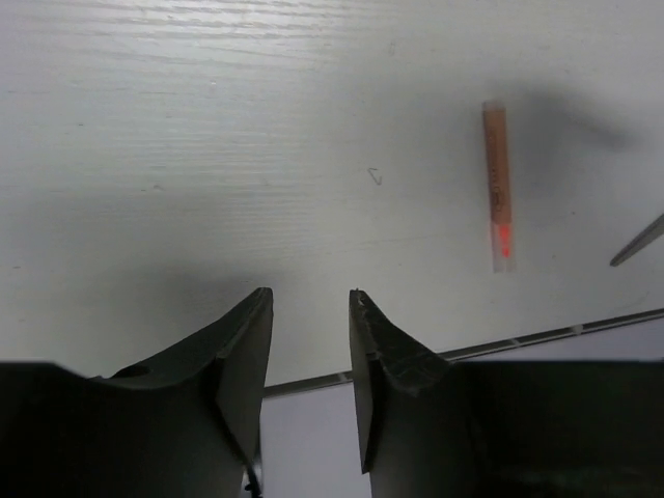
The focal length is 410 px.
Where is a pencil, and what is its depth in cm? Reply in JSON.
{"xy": [497, 187], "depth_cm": 26.6}
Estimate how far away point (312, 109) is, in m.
0.21
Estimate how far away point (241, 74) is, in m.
0.20
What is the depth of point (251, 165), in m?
0.21
